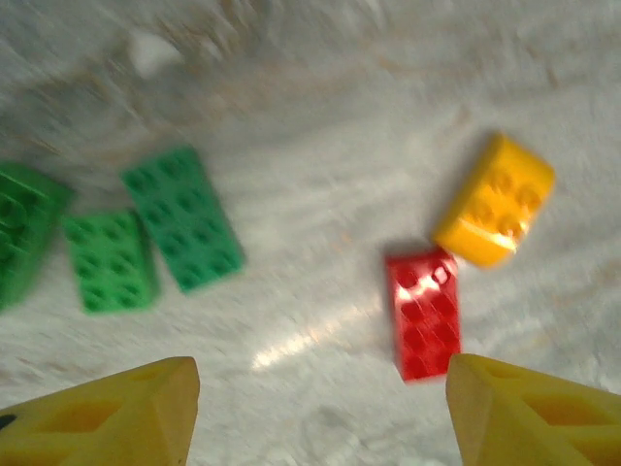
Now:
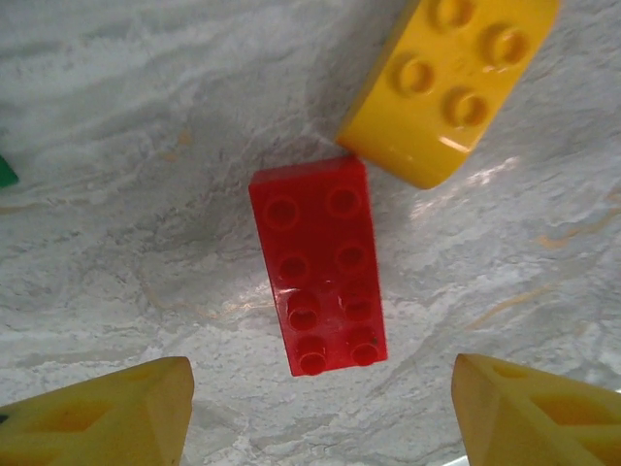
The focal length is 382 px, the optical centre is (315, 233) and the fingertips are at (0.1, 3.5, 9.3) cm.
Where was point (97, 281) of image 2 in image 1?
[279, 321]
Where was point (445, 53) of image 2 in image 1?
[499, 200]
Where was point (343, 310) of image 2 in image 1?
[439, 340]
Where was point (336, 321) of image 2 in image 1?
[432, 348]
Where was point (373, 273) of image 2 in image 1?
[455, 318]
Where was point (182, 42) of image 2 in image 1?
[351, 187]
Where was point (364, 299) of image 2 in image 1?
[451, 334]
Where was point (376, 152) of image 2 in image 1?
[460, 249]
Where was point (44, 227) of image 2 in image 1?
[255, 288]
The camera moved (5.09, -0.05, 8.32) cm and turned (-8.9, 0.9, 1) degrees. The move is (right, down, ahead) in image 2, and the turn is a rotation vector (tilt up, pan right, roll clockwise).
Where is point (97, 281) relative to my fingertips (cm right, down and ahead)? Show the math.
In image 1: (279, 321)
Lens distortion: small
Corrected for the turn = (279, 321) rotated by (8.9, -0.9, -1) degrees = (275, 261)
Parallax in x = 275 − 97 = 178 px
Pixels from centre = 275 − 315 = -40 px
Depth = (focal length × move right − pixels from centre × move ahead) / parallax = (382 × 5.09 − (-40) × 8.32) / 178 = (1944.38 − (-332.8)) / 178 = 2277.18 / 178 = 12.8 cm
Right of the camera = (x − centre x) × depth / focal length = (97 − 315) × 12.8 / 382 = -7.3 cm
Down from the camera = (y − centre y) × depth / focal length = (281 − 233) × 12.8 / 382 = 1.6 cm
Offset = (right, down, depth) − fingertips = (-7.3, 1.6, 12.8) − (0.1, 3.5, 9.3) = (-7.4, -1.9, 3.5) cm
Between the fingers? no
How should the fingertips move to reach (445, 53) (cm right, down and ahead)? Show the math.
In image 1: (499, 200)
Lens distortion: small
Corrected for the turn = (499, 200) rotated by (8.9, -0.9, -1) degrees = (495, 136)
Parallax in y = 136 − 53 = 83 px
Pixels from centre = 136 − 233 = -97 px
Depth = (focal length × move down − pixels from centre × move ahead) / parallax = (382 × (-0.05) − (-97) × 8.32) / 83 = (-19.1 − (-807.04)) / 83 = 787.94 / 83 = 9.5 cm
Right of the camera = (x − centre x) × depth / focal length = (445 − 315) × 9.5 / 382 = 3.2 cm
Down from the camera = (y − centre y) × depth / focal length = (53 − 233) × 9.5 / 382 = -4.5 cm
Offset = (right, down, depth) − fingertips = (3.2, -4.5, 9.5) − (0.1, 3.5, 9.3) = (3.1, -8.0, 0.2) cm
Between the fingers? no
